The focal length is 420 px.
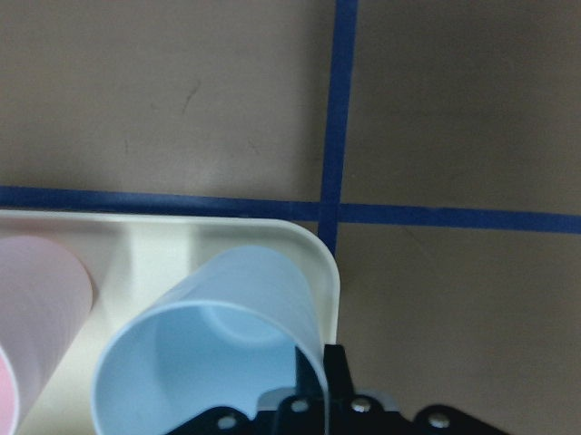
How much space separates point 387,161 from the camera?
0.675 ft

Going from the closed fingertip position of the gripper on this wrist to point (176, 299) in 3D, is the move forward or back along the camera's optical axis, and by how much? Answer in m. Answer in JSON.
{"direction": "back", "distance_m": 0.023}

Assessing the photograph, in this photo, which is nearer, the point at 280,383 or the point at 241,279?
the point at 241,279

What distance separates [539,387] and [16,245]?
0.921ft

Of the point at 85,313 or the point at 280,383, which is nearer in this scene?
the point at 280,383

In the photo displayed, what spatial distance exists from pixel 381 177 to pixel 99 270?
0.487 feet

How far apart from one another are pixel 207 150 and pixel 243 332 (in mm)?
91

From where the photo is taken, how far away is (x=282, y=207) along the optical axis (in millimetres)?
210

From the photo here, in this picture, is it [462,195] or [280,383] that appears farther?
[462,195]

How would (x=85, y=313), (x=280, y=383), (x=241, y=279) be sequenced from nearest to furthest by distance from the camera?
(x=241, y=279)
(x=280, y=383)
(x=85, y=313)

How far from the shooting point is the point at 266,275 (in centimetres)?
16.9

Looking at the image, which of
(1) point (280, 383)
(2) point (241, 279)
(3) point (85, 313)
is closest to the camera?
(2) point (241, 279)

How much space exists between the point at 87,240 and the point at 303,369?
13.1cm

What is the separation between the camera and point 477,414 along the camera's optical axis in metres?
0.241

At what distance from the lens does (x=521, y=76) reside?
0.652 feet

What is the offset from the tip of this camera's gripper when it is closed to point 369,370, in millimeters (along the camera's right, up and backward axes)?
(30, -26, -72)

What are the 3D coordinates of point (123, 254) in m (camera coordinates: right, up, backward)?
(-0.084, -0.017, -0.210)

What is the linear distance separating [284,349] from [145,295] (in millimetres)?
76

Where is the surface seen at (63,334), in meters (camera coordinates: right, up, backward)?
(-0.097, -0.049, -0.178)

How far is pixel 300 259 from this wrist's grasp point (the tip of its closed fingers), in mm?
64

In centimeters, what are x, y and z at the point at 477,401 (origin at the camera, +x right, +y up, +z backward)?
(10.5, -10.4, -23.9)

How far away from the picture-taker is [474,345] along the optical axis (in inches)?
9.08

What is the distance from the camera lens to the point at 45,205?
0.205 m

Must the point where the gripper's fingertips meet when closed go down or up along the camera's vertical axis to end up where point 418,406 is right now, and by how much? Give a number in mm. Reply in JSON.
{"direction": "down", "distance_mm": 49}

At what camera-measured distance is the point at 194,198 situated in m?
0.207

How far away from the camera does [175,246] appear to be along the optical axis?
0.688 ft

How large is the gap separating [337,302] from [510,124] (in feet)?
0.396
